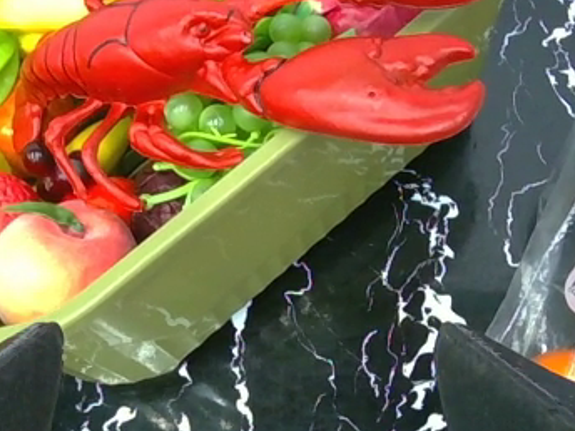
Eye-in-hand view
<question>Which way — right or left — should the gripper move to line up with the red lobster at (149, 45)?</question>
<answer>left</answer>
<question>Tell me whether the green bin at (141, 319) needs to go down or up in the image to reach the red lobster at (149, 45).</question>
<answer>up</answer>
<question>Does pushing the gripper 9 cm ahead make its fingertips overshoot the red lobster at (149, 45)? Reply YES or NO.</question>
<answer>NO</answer>
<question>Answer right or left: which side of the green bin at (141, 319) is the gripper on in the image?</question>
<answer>right</answer>
